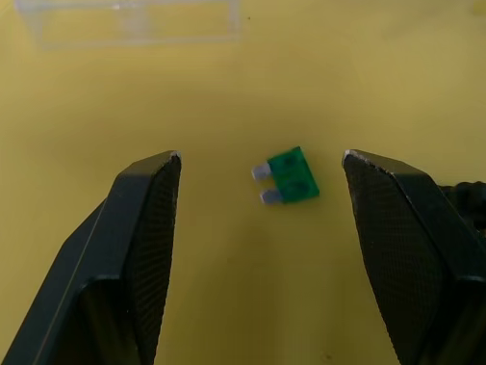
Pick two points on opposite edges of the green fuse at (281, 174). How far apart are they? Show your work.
Physical size ≈ 1.7 cm
Edge pixels: (274, 157), (293, 201)
Size in the image = sqrt((293 - 274)^2 + (201 - 157)^2) = 48 px
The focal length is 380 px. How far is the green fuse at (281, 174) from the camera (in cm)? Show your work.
Distance = focal length * physical size / size in the image = 380 * 1.7 / 48 = 13.5 cm
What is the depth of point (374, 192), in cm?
8.0
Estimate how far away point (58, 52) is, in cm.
16.2
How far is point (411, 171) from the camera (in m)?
0.07
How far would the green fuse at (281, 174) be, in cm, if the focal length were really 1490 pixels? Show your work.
Distance = focal length * physical size / size in the image = 1490 * 1.7 / 48 = 52.8 cm
